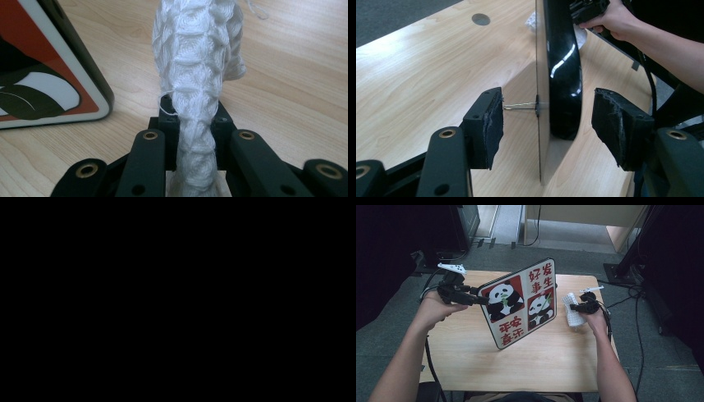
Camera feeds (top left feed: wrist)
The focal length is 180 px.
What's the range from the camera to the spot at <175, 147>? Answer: About 3.1 inches
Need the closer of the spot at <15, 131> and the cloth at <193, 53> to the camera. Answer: The cloth at <193, 53>
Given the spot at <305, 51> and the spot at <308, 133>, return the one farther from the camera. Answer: The spot at <305, 51>
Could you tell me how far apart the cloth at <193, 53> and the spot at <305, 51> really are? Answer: About 6.0 inches
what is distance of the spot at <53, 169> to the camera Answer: About 6.4 inches
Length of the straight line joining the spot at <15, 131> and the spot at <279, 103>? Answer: About 10.2 inches
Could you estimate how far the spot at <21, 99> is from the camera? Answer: About 5.6 inches
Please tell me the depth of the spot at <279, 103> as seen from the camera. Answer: About 6.1 inches
